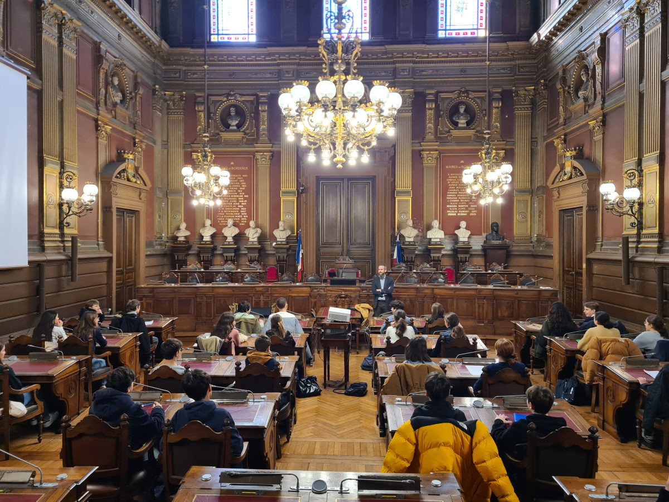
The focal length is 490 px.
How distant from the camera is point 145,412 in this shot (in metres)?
3.43

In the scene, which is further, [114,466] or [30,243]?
[30,243]

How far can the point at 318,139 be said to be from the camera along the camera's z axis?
7.80m

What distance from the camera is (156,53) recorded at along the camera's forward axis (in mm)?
12945

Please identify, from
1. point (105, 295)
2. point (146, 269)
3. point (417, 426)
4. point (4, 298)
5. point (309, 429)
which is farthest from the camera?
point (146, 269)

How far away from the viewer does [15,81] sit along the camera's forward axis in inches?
271

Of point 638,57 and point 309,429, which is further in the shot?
point 638,57

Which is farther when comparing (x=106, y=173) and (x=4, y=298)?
(x=106, y=173)

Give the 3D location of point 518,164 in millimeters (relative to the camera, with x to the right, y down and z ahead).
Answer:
(4930, -2312, 13234)

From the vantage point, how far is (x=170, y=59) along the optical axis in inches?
529

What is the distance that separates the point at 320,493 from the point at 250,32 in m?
13.5

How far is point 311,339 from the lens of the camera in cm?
844

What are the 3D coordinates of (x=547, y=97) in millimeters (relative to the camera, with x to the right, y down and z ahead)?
(5395, -3882, 12508)

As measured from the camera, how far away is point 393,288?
956cm

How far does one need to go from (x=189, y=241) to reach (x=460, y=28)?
9.40 m

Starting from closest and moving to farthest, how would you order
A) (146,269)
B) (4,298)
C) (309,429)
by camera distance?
(309,429) → (4,298) → (146,269)

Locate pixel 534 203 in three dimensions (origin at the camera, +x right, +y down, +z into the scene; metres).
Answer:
(5.32, -1.25, 13.09)

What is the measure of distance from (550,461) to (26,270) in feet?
24.8

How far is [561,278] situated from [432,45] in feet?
22.4

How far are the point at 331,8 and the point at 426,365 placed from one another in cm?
1198

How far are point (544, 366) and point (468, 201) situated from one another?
7.03 m

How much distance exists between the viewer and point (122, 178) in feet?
35.9

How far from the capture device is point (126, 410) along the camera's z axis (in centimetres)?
329
